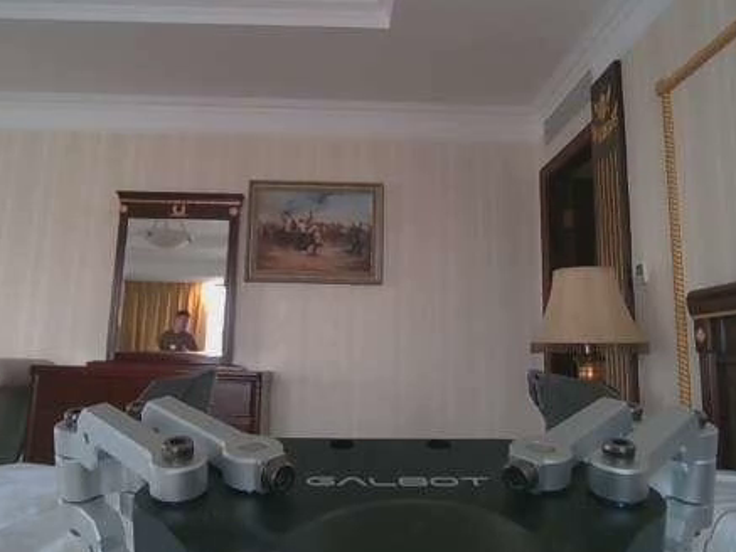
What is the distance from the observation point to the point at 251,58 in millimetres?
3348

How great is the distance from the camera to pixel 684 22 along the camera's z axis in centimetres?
228.7

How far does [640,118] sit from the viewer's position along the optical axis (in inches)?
103.84

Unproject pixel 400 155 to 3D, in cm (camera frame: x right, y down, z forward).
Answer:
(19.2, -73.1, 395.7)

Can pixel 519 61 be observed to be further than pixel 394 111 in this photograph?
No

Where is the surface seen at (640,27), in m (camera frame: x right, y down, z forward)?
(1.104, -1.008, 2.635)

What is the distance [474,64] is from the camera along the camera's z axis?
11.245 ft

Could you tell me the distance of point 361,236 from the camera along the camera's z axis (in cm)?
387.9

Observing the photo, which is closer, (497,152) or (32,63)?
(32,63)

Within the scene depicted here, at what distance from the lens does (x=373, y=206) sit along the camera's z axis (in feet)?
12.809

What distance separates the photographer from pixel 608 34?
292.0 cm

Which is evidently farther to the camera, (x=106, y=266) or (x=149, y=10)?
(x=106, y=266)

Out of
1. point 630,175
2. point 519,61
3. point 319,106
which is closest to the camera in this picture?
point 630,175

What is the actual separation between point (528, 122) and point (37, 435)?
10.510 ft

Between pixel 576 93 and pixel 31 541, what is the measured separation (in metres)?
3.100

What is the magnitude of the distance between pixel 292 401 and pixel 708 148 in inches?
97.62

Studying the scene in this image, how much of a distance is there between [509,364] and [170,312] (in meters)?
1.952

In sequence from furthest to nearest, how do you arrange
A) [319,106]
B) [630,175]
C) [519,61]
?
[319,106] > [519,61] > [630,175]

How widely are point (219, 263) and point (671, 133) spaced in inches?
96.17

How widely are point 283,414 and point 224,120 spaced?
1.774 m

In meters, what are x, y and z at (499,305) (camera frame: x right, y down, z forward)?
(0.758, 0.165, 3.874)

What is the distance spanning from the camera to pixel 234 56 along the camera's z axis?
332.6 cm

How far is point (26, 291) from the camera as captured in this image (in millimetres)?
3754
